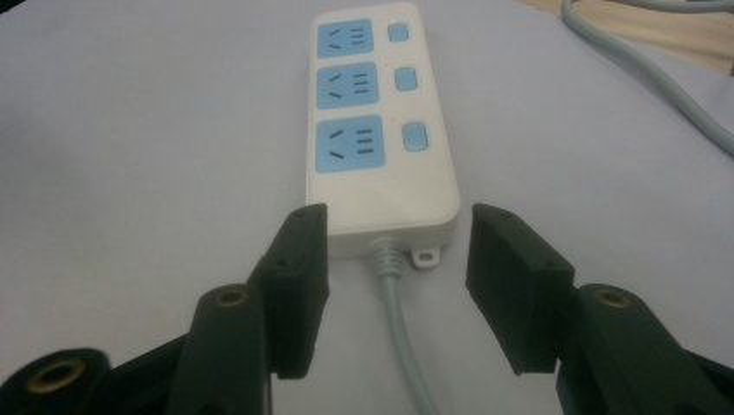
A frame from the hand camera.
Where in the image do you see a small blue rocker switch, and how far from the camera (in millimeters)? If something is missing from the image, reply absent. (414,135), 190 mm
